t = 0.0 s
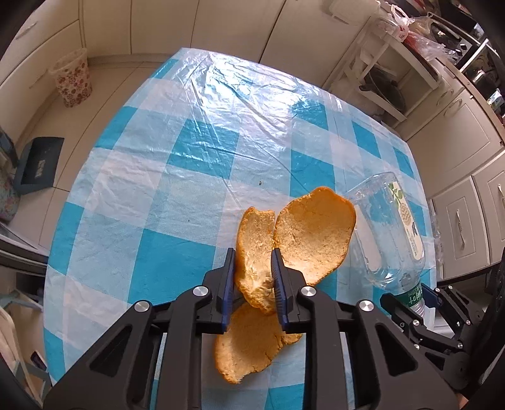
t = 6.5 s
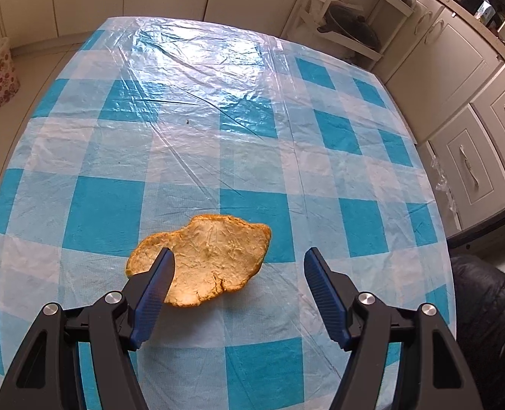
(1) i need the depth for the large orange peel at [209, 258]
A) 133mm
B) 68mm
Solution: A)
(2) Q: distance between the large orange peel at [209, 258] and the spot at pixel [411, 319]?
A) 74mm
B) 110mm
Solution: B)
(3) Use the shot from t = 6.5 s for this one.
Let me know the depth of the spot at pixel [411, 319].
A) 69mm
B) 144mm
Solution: A)
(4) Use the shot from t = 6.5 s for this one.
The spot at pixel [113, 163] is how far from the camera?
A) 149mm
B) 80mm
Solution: A)
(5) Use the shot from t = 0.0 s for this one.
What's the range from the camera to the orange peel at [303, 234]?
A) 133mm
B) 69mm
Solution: A)
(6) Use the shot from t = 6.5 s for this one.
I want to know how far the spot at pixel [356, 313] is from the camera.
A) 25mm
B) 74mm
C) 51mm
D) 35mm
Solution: B)
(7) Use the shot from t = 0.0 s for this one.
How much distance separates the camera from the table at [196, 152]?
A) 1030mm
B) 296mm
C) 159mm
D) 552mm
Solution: C)
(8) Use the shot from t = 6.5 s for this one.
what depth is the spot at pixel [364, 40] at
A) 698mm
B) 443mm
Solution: A)
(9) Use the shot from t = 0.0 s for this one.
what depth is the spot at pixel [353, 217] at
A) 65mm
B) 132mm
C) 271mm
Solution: B)
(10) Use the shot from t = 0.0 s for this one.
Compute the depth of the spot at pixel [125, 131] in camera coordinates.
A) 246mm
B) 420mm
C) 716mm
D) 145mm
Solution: D)
